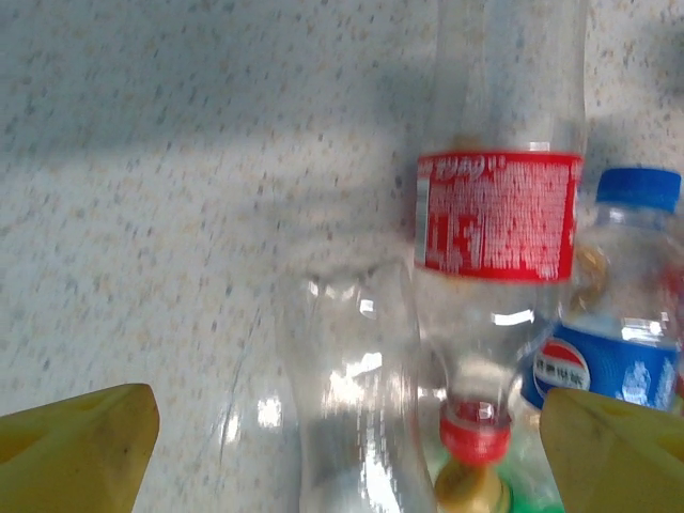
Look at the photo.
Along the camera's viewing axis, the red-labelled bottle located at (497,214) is 5.6 inches out.
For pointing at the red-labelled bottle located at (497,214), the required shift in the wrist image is up.
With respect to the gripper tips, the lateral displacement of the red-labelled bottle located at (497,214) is 2.0 inches right.
